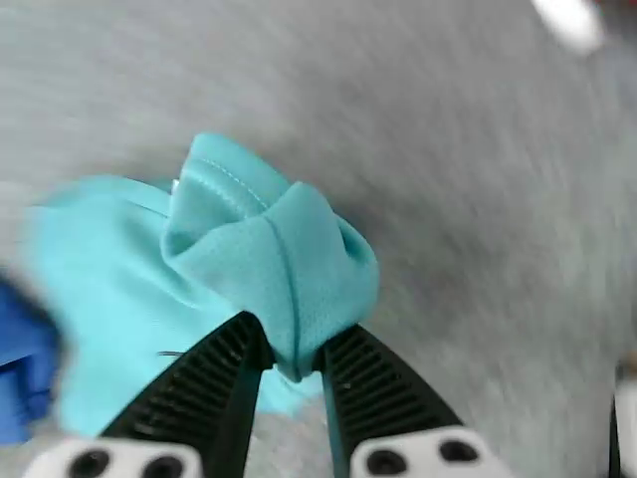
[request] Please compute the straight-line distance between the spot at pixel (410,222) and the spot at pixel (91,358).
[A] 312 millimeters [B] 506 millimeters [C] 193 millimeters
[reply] [C]
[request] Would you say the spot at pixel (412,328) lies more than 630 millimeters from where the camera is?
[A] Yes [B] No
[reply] [B]
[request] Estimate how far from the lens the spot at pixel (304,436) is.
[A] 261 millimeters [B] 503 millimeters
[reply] [A]
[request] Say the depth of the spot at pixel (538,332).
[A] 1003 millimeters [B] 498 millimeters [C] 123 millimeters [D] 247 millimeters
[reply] [D]
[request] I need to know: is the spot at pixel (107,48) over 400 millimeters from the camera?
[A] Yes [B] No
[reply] [B]
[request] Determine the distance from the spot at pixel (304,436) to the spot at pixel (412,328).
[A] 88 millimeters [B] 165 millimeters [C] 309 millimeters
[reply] [A]
